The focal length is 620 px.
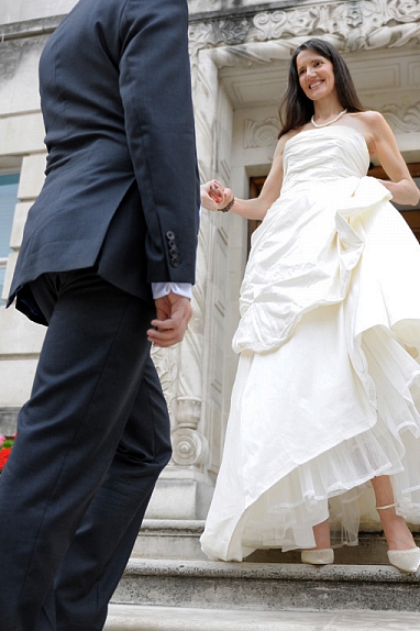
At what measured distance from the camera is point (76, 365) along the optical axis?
4.36ft

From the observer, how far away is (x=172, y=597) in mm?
2339

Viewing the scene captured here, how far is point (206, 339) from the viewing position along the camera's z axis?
4738 mm

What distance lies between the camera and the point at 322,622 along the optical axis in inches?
70.5

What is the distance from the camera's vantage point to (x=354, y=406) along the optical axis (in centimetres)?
226

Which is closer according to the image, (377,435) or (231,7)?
(377,435)

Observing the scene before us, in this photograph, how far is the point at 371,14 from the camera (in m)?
5.12

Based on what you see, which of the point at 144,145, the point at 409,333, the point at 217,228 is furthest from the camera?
the point at 217,228

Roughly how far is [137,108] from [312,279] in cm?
135

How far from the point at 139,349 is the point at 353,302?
1286 millimetres

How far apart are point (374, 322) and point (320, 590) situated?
99cm

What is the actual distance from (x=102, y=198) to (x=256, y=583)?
1.57m

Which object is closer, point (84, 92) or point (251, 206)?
point (84, 92)

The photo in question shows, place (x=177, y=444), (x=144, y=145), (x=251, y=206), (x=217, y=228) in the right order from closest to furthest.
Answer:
(x=144, y=145), (x=251, y=206), (x=177, y=444), (x=217, y=228)

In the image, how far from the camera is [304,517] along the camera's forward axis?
231 centimetres

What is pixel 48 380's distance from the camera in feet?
4.35

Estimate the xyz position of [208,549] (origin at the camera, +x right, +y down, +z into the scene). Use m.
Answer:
(0.00, 0.94, 2.49)

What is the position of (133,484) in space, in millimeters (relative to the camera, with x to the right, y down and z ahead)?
(-201, 448, 1651)

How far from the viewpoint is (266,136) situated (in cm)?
593

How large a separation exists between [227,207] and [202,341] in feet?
6.42

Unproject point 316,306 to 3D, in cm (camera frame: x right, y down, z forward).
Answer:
(43, -4, 249)

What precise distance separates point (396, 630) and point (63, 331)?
1197 mm
